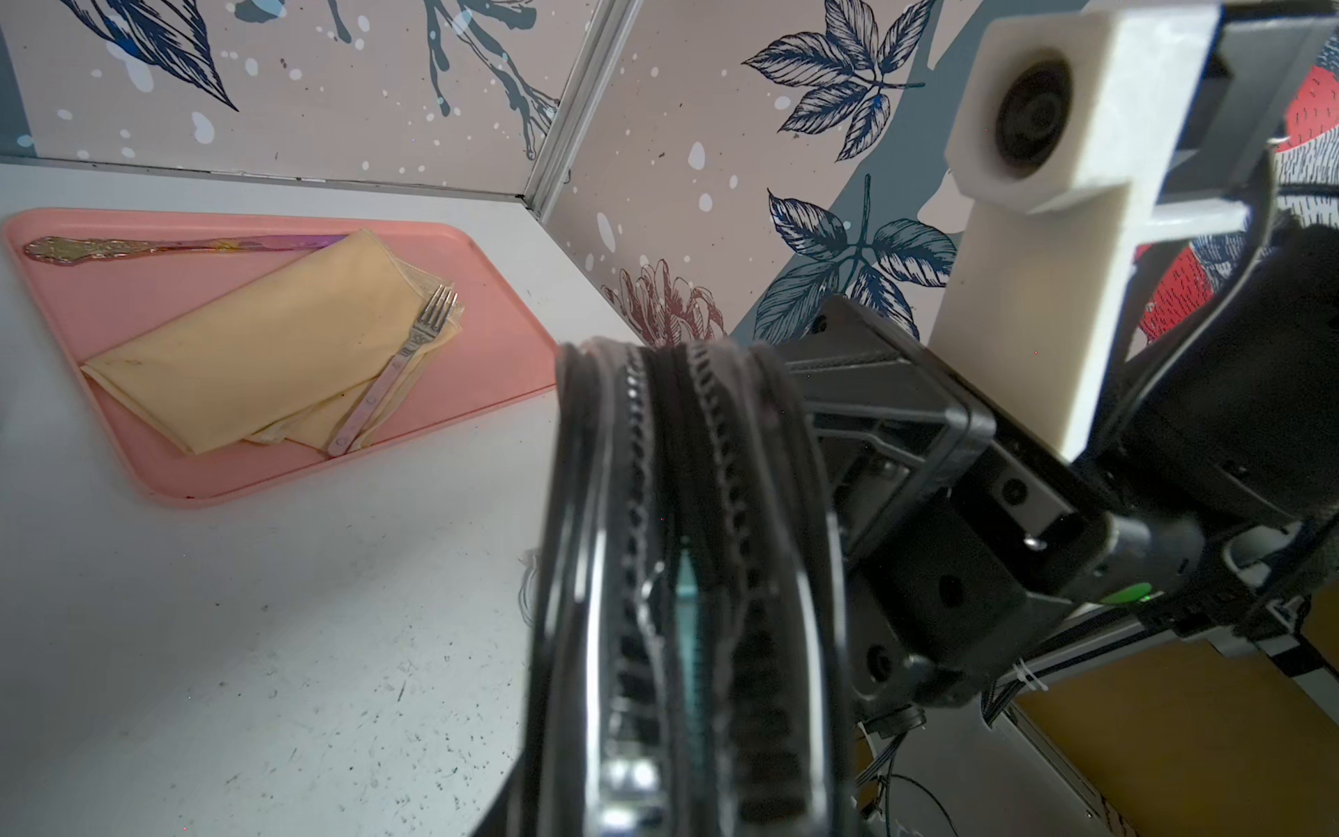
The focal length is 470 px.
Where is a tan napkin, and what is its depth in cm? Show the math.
Pixel: (258, 367)
Endpoints: (155, 428), (428, 297)
Size in the image = √((428 − 155)² + (428 − 297)²) = 303 px
Physical size ≈ 24.8 cm
Distance from the camera = focal length × physical size / size in the image = 470 × 24.8 / 303 = 38.5 cm
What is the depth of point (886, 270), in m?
0.605
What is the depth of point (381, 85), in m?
0.567
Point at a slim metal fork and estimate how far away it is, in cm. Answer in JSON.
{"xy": [429, 323], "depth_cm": 49.3}
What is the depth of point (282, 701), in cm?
27.0
